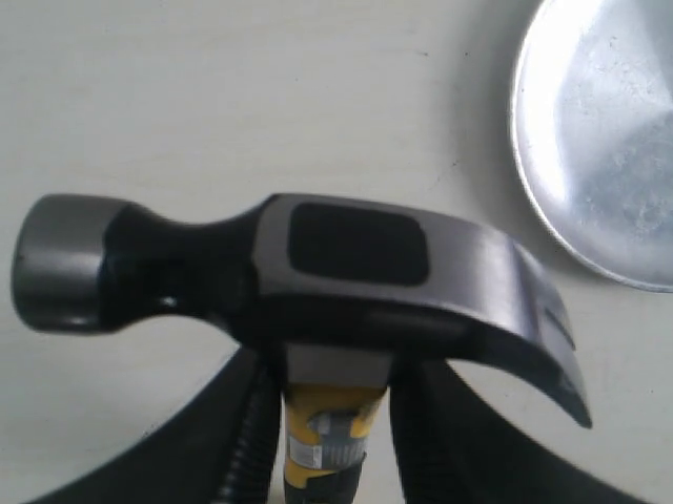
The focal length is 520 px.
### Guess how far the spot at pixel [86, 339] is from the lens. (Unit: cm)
28.9 centimetres.

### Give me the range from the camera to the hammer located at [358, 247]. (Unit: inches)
3.0 inches.

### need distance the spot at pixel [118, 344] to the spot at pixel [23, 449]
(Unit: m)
0.084 metres.

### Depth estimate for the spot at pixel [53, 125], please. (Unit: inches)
10.7 inches.

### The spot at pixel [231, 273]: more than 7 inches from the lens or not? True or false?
False.

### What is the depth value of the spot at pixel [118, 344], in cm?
29.1 centimetres.

